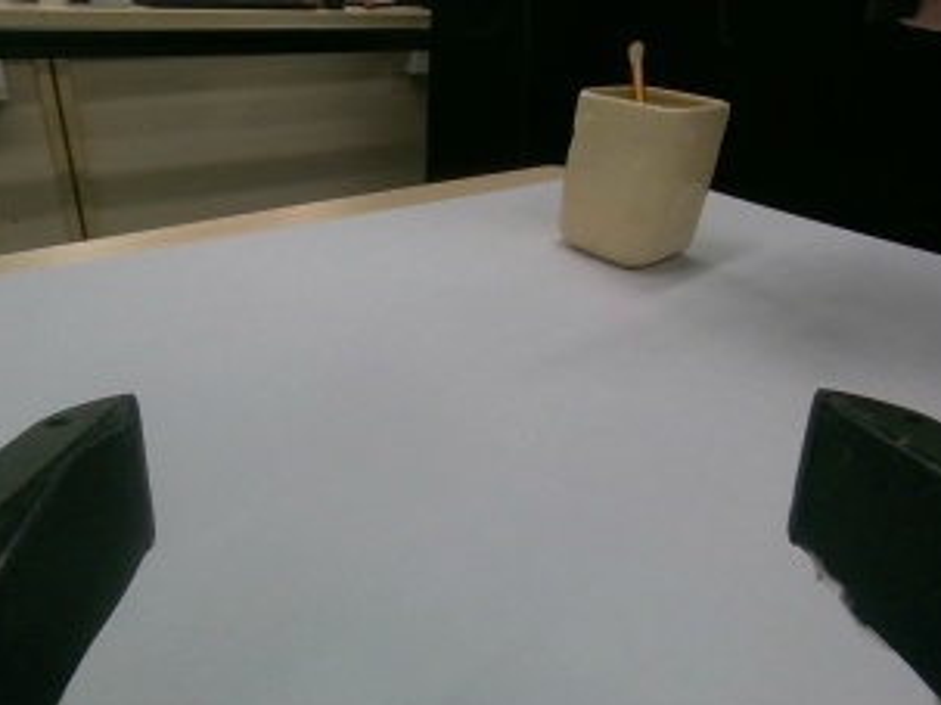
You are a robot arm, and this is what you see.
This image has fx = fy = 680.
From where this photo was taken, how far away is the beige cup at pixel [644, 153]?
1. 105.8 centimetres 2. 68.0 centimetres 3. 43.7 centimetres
3
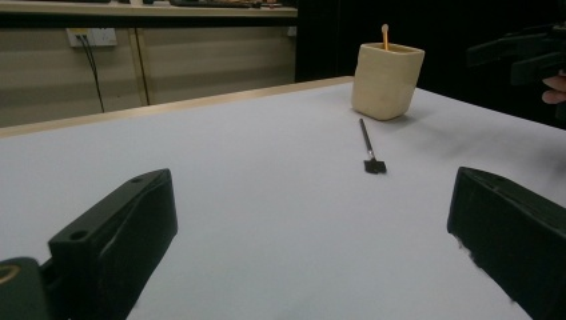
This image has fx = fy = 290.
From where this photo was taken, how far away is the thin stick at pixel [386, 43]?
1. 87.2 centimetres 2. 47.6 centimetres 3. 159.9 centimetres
2
